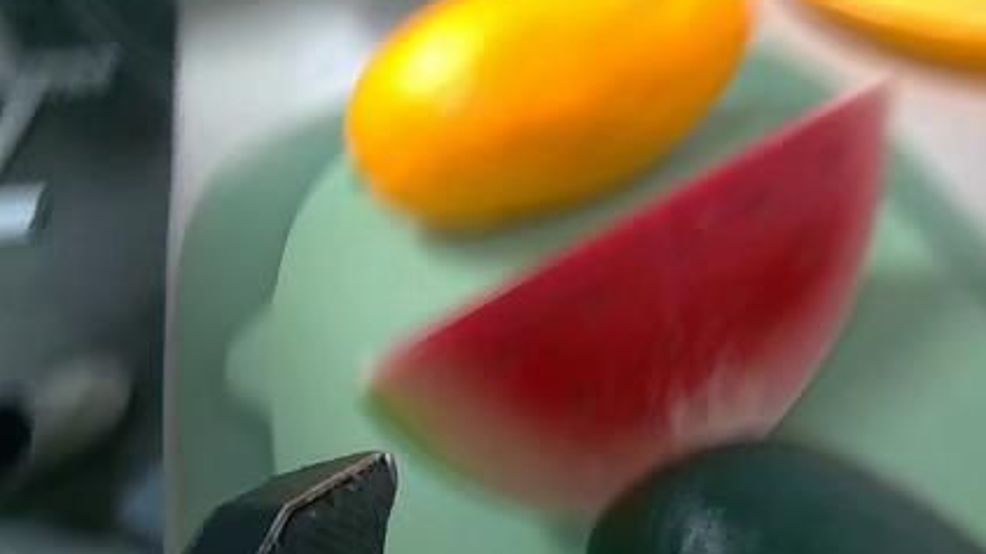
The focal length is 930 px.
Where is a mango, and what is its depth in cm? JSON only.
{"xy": [552, 75], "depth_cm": 21.8}
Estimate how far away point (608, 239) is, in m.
0.165
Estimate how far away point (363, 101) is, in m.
0.226
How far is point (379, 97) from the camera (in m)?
0.223
